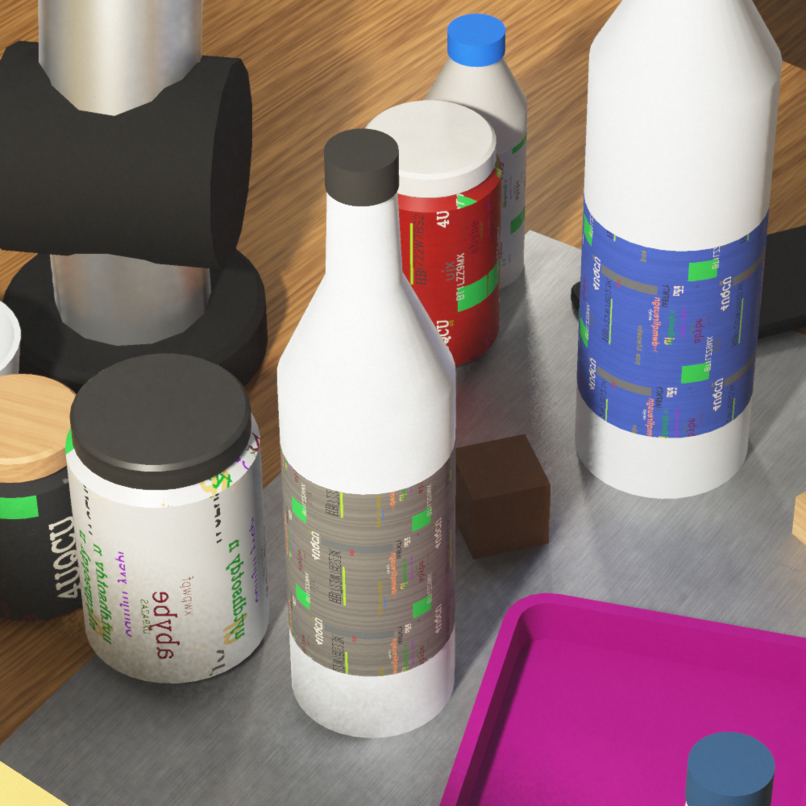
ok so the surface at column 461, row 525 and the bottle near column 368, row 469, which one is further away from the camera in this shot
Answer: The more distant is the surface at column 461, row 525.
What depth does the camera see the jar near column 168, row 517 at?
Answer: 1.29 m or so.
Is the surface at column 770, row 324 at a shallower depth than the surface at column 301, row 690?
Answer: No
Now find how far the bottle near column 368, row 469 is from the block near column 501, row 496.
Answer: The distance is about 0.19 m.
I'd like the distance from the camera to the surface at column 60, row 443.
Answer: Close to 1.33 m.
How far is the block near column 501, row 496 from me, looking through this camera?
Answer: Estimated at 1.40 m.
In three-dimensional space, how far apart are the jar near column 168, row 517 and the surface at column 301, row 690?
Answer: Around 0.11 m, point to point.
